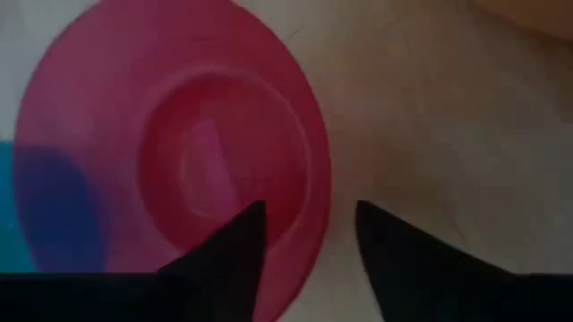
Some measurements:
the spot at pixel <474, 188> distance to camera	10.5 cm
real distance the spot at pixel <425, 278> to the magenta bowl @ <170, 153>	12.7 cm
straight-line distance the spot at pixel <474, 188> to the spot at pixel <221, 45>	12.1 cm
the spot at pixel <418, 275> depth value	6.7 cm
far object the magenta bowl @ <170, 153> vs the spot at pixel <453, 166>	the magenta bowl @ <170, 153>
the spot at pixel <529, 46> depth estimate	9.9 cm
